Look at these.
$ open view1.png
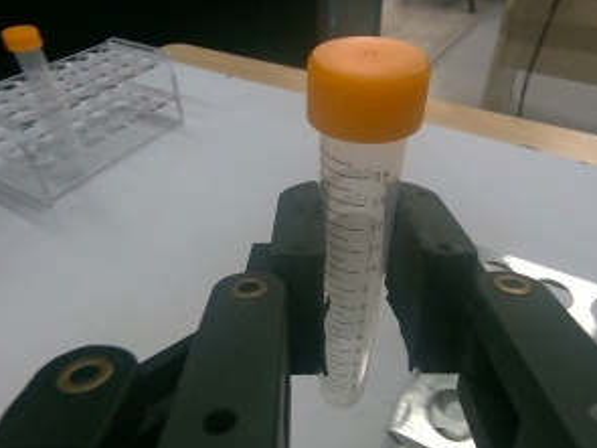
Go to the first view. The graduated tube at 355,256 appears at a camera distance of 0.091 m.
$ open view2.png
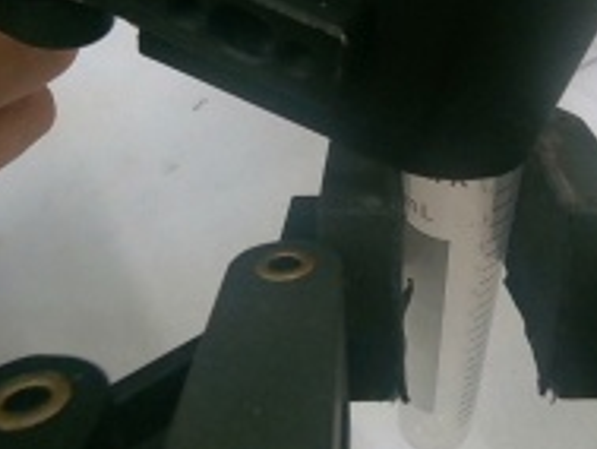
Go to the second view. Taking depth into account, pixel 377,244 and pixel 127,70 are 0.279 m apart.
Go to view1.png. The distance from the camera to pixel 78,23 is 1.032 m.
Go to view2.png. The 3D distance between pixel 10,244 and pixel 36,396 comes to 0.214 m.
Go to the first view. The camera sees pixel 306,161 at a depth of 0.397 m.
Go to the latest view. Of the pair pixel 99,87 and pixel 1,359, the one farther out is pixel 99,87.
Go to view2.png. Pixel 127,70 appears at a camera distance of 0.338 m.
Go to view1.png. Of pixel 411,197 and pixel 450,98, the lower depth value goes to pixel 411,197.
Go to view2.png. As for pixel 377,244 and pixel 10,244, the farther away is pixel 10,244.
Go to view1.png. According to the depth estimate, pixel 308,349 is 0.080 m from the camera.
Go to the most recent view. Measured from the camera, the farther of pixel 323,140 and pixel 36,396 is pixel 323,140.
